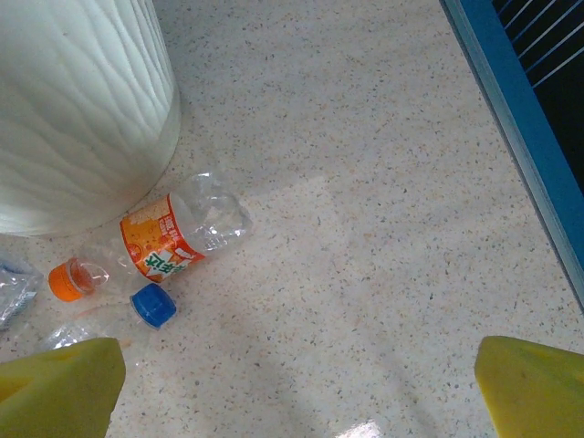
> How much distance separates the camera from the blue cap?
25.7 cm.
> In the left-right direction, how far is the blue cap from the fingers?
10.3 cm to the left.
